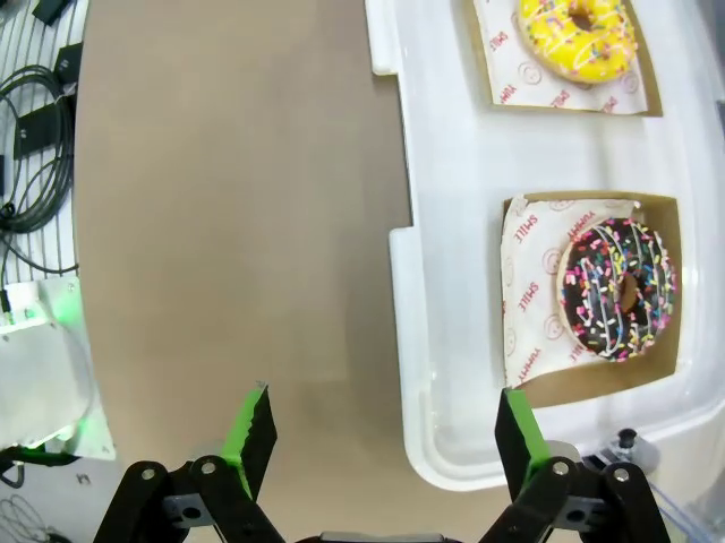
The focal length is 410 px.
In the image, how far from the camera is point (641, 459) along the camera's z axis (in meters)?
0.214

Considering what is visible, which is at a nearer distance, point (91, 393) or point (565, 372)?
point (565, 372)

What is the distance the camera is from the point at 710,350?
0.266m

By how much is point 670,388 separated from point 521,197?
21.7 centimetres

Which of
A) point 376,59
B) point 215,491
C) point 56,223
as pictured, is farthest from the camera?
point 56,223

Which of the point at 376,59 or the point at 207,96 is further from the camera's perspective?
the point at 207,96

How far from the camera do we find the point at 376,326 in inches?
10.71

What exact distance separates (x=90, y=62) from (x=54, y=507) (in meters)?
1.896

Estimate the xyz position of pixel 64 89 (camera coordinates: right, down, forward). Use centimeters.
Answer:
(-37.8, -24.2, 37.9)

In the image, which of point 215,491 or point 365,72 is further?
point 365,72

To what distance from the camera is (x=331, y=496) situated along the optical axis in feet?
0.940

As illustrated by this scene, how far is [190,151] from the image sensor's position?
0.263m

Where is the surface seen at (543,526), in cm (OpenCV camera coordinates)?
(3.8, 5.2, 7.0)

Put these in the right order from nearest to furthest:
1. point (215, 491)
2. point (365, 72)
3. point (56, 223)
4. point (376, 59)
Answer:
point (215, 491) < point (376, 59) < point (365, 72) < point (56, 223)

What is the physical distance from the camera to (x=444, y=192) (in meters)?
0.253

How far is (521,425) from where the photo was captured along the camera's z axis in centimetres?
11.2

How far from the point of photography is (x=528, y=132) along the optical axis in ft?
0.823

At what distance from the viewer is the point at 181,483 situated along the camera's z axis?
9.6 cm

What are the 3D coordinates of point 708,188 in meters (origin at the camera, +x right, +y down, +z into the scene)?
(0.292, -0.079, 0.252)

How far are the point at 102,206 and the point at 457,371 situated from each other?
0.286 m

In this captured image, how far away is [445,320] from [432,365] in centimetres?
3.1

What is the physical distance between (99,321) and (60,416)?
0.701ft

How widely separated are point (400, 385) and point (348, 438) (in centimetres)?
5.5
